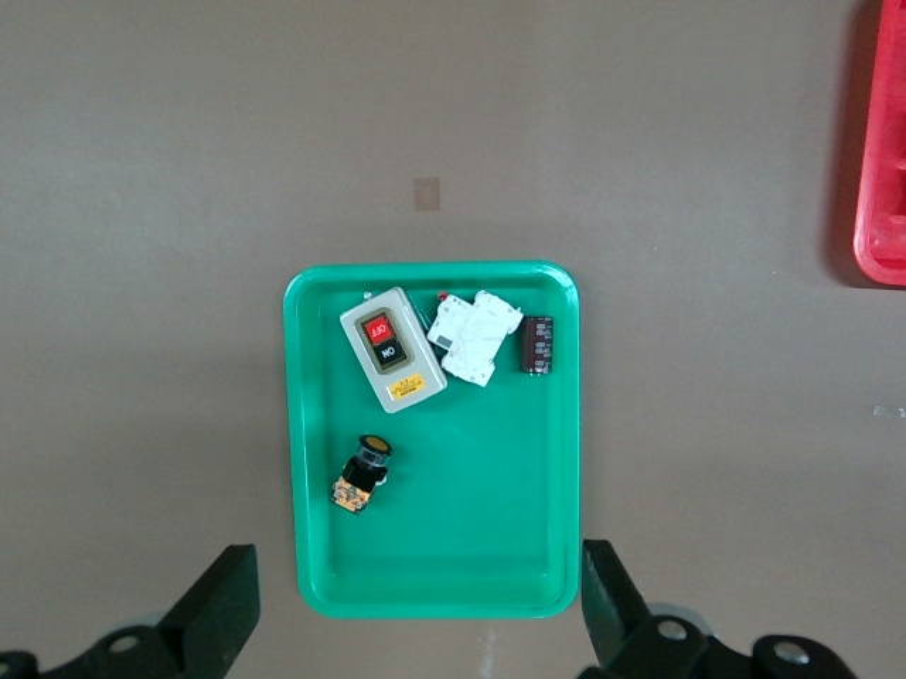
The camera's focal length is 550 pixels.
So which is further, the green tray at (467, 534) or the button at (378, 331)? the green tray
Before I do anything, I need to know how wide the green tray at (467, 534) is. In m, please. about 0.261 m
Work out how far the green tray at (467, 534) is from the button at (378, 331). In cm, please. about 22.0 cm
